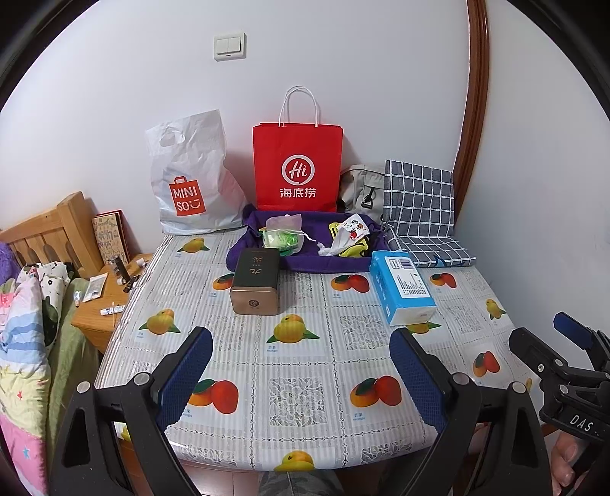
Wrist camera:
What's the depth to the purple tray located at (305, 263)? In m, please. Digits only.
0.488
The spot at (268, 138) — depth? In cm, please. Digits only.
51.7
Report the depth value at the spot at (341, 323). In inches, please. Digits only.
16.0
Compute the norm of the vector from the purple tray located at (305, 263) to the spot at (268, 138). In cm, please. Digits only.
32.4
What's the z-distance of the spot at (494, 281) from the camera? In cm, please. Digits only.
58.7
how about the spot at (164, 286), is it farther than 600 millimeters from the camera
no
